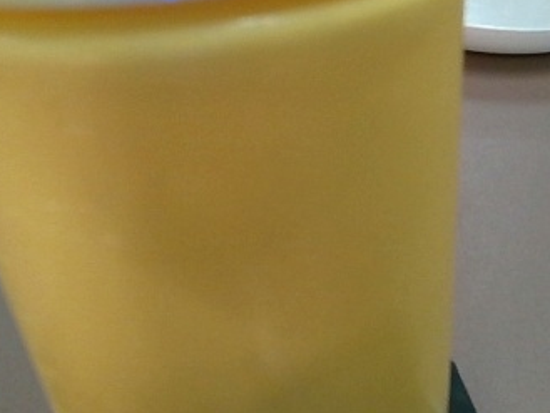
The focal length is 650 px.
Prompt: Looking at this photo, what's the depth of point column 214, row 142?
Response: 6.3 cm

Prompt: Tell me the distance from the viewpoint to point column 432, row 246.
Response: 8.3 cm

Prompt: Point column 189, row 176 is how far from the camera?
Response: 6.5 cm

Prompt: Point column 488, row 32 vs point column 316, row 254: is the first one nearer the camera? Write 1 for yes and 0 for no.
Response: 0

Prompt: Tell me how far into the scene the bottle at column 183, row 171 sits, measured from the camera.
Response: 6.5 cm

